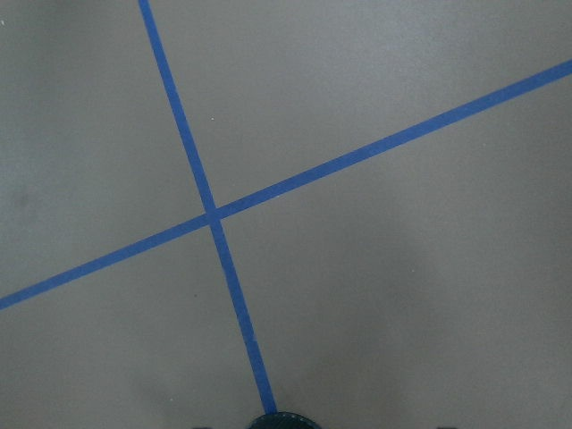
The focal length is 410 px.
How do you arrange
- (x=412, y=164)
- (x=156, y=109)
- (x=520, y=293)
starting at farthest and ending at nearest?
(x=156, y=109) > (x=412, y=164) > (x=520, y=293)

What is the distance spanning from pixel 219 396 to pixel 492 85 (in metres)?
0.312

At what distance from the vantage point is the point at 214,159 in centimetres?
35.3

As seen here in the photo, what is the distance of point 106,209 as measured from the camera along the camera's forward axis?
0.372 meters

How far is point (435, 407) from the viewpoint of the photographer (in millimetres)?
278

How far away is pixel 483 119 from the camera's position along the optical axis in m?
0.302

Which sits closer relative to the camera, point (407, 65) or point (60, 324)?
point (407, 65)

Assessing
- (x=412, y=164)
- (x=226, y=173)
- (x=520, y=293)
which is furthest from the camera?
(x=226, y=173)

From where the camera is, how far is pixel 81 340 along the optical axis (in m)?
0.357

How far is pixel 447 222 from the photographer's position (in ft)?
0.973

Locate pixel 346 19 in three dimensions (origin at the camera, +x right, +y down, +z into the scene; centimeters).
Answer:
(5.0, -16.1, 34.2)

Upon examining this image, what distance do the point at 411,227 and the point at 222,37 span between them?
0.235 metres

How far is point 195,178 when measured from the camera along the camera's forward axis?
35.4 cm

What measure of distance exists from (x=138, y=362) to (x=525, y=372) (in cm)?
28.8

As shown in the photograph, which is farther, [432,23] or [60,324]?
[60,324]

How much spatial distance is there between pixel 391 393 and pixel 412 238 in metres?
0.110

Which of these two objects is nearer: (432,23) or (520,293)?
(520,293)

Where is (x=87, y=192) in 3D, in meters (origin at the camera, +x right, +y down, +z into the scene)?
(-0.184, -0.019, 0.381)

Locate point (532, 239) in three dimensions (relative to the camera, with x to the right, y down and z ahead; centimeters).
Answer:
(16.8, 1.8, 28.1)

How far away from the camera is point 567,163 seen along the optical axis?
0.283 metres

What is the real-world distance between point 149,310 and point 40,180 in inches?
6.86

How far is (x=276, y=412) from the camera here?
304 millimetres

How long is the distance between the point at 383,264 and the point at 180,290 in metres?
0.166
